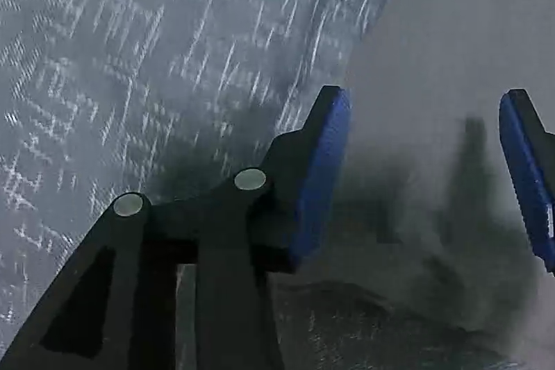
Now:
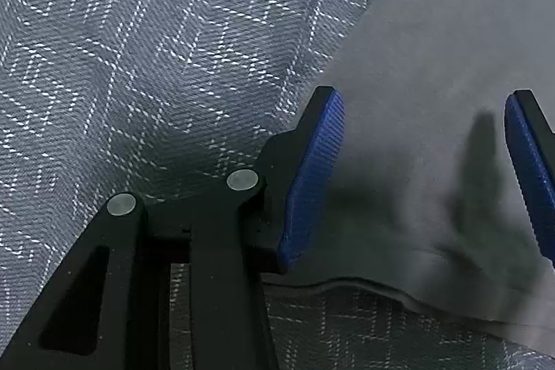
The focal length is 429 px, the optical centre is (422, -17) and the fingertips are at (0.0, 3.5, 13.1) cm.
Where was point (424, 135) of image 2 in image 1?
[421, 153]
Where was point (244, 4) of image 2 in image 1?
[249, 30]
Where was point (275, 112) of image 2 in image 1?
[276, 127]
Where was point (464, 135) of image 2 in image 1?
[458, 153]
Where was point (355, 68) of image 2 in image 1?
[355, 85]
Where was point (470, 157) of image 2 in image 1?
[463, 172]
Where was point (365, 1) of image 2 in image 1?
[364, 27]
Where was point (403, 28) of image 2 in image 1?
[404, 50]
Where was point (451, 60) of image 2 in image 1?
[449, 82]
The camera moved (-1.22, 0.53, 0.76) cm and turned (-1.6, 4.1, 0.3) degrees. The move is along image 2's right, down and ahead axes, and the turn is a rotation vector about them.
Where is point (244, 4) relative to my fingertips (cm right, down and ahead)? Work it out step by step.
In image 1: (249, 30)
Lens distortion: noticeable, but triangulation still works here
Corrected for the turn = (249, 30) rotated by (1.6, -4.1, -0.3) degrees = (213, 20)
Shift in x = 213 - 244 = -31 px
Pixels from centre = 213 - 422 = -209 px
Depth = (focal length * move right - pixels from centre * move ahead) / shift = (429 * (-1.22) - (-209) * 0.76) / (-31) = (-523.38 - (-158.84)) / (-31) = -364.54 / (-31) = 11.8 cm
Right of the camera ≈ -5.2 cm
Down from the camera ≈ 0.6 cm
From the fingertips = (right, down, depth) - fingertips = (-5.2, 0.6, 11.8) - (0.0, 3.5, 13.1) = (-5.2, -2.9, -1.3) cm
Would closing now pinch that exact spot? no
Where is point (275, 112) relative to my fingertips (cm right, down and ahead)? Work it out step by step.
In image 1: (276, 127)
Lens distortion: noticeable, but triangulation still works here
Corrected for the turn = (276, 127) rotated by (1.6, -4.1, -0.3) degrees = (243, 118)
Shift in x = 243 - 275 = -32 px
Pixels from centre = 243 - 422 = -179 px
Depth = (focal length * move right - pixels from centre * move ahead) / shift = (429 * (-1.22) - (-179) * 0.76) / (-32) = (-523.38 - (-136.04)) / (-32) = -387.34 / (-32) = 12.1 cm
Right of the camera ≈ -4.5 cm
Down from the camera ≈ 3.9 cm
From the fingertips = (right, down, depth) - fingertips = (-4.5, 3.9, 12.1) - (0.0, 3.5, 13.1) = (-4.5, 0.4, -1.0) cm
Would closing now pinch that exact spot? maybe
